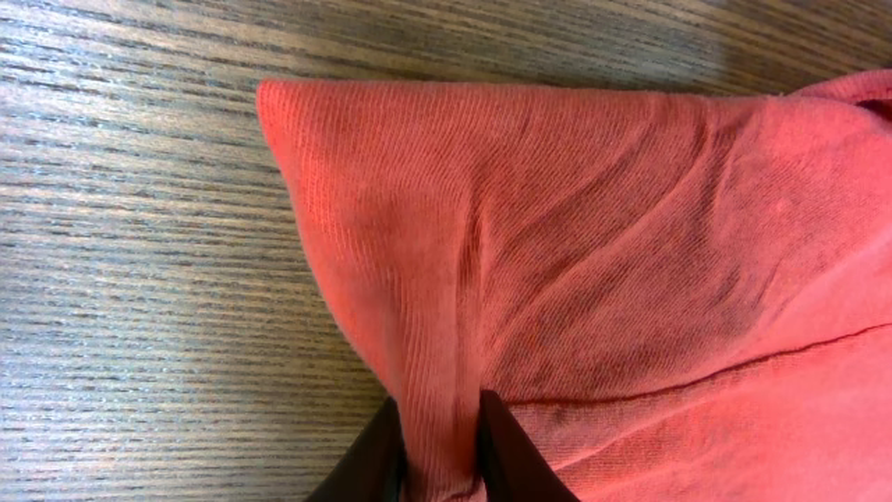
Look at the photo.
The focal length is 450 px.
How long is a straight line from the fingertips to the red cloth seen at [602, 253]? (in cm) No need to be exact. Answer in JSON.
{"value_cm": 5}
